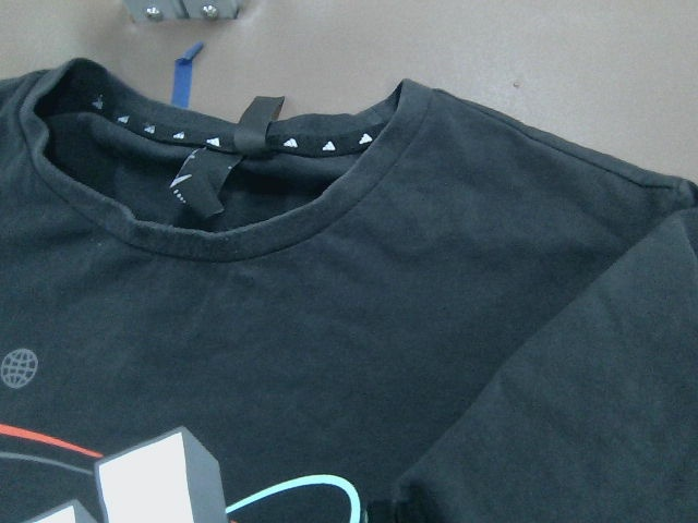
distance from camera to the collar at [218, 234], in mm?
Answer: Roughly 239 mm.
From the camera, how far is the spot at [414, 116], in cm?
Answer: Roughly 25.7 cm.
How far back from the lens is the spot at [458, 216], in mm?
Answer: Roughly 248 mm.
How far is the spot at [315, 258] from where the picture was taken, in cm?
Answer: Roughly 24.3 cm.
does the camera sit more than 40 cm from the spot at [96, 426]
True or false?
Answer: False.
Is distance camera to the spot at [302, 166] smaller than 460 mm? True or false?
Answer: True.
